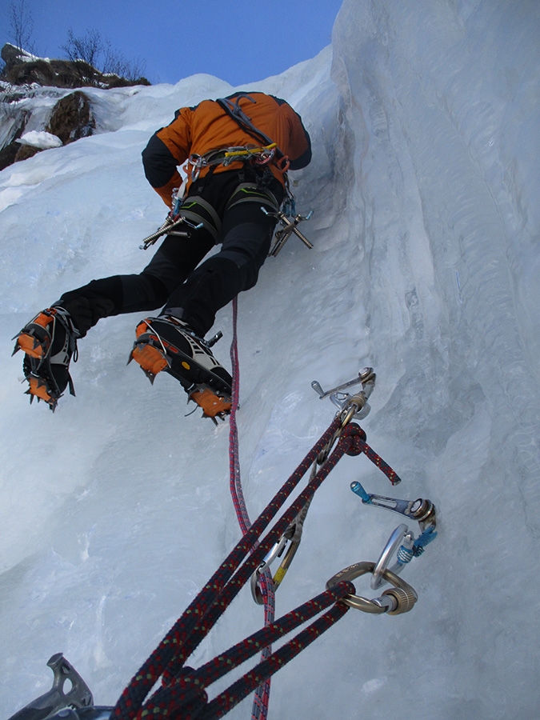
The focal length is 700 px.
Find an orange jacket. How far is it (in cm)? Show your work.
Location: (221, 136)
Endpoints: (142, 155), (301, 122)
Size in the image = sqrt((301 - 142)^2 + (155 - 122)^2) = 162 px
Actual size: about 53.0 cm
Distance from the camera = focal length * actual size / size in the image = 700 * 53.0 / 162 = 229.0 cm
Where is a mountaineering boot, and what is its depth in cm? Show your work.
Location: (183, 362)
Endpoints: (139, 322), (230, 404)
Size in the image = sqrt((230 - 139)^2 + (404 - 322)^2) = 122 px
Actual size: about 28.6 cm
Distance from the camera = focal length * actual size / size in the image = 700 * 28.6 / 122 = 164.1 cm
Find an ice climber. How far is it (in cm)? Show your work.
Location: (174, 275)
Endpoints: (54, 407), (282, 100)
Size in the image = sqrt((282 - 54)^2 + (407 - 100)^2) = 382 px
Actual size: about 110.1 cm
Distance from the camera = focal length * actual size / size in the image = 700 * 110.1 / 382 = 201.8 cm
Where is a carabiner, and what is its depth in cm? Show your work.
Location: (388, 598)
Endpoints: (330, 578), (414, 603)
Size in the image = sqrt((414 - 330)^2 + (603 - 578)^2) = 88 px
Actual size: about 12.3 cm
Distance from the camera = focal length * actual size / size in the image = 700 * 12.3 / 88 = 97.8 cm
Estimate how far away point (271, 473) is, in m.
1.438
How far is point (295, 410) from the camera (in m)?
1.547
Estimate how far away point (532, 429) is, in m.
1.026
